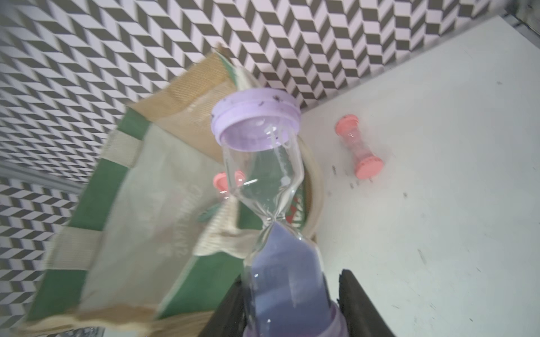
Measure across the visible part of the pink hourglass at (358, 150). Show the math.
Real size: about 11.1 cm
Edge pixels: (340, 119), (373, 176)
Size in pixels = sqrt((373 - 340)^2 + (176 - 119)^2) = 66 px
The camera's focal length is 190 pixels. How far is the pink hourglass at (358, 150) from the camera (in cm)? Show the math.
Distance from the camera = focal length * real size / size in pixels = 190 * 11.1 / 66 = 32.0 cm
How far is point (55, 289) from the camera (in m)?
0.171
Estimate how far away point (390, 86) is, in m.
0.357
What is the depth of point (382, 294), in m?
0.235
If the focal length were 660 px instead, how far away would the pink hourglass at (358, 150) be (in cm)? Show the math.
Distance from the camera = focal length * real size / size in pixels = 660 * 11.1 / 66 = 111.0 cm
